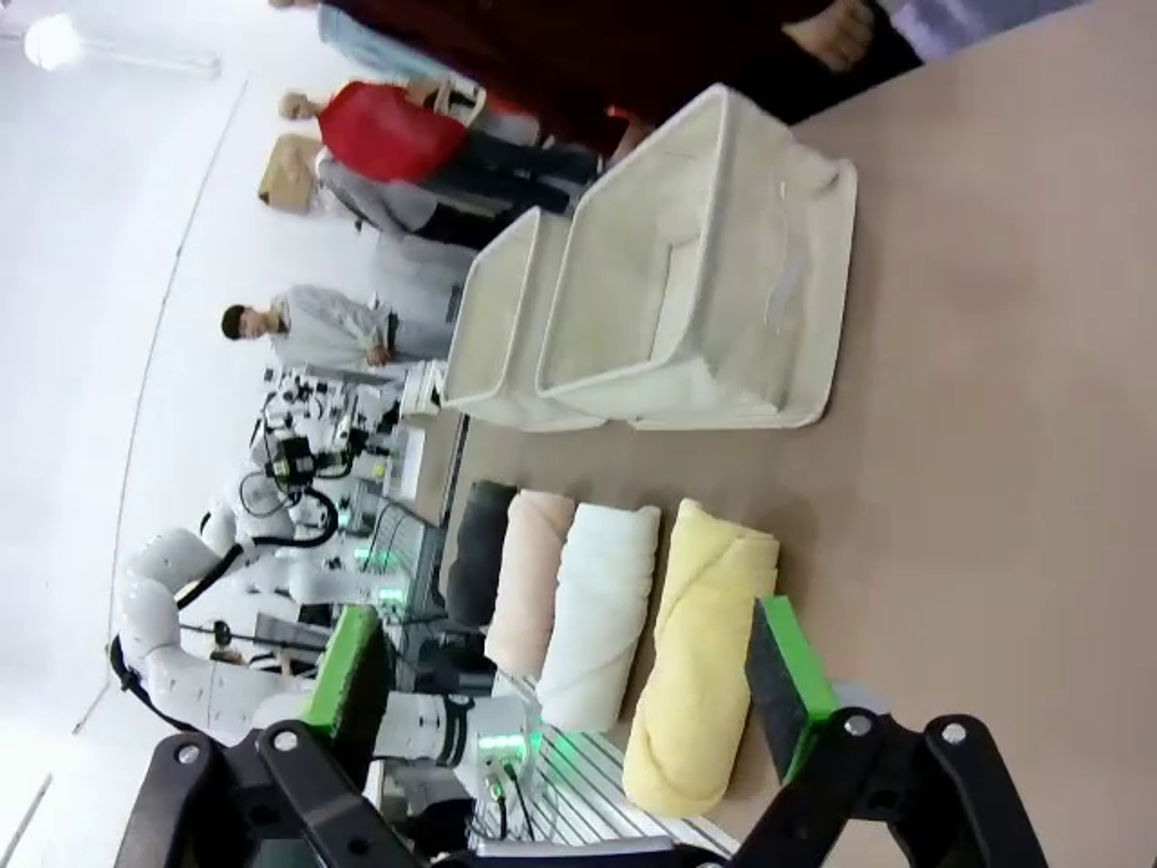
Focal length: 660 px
How long would a straight line from the white towel near <608, 552> to the yellow towel near <720, 561> be? Report lengths in meters. A rough figure will do. -> About 0.16 metres
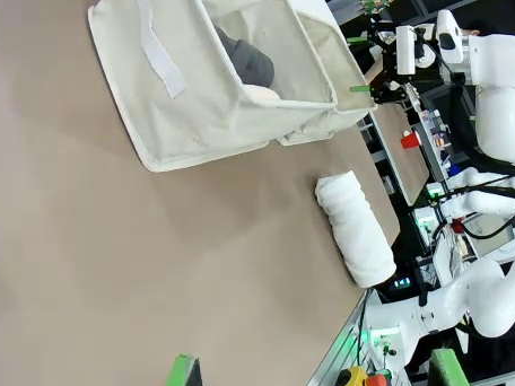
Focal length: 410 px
How long would a straight line from the dark grey towel near <254, 68> to the white towel near <359, 235> be? Report lengths in meters. A rough figure will do. -> About 0.34 metres
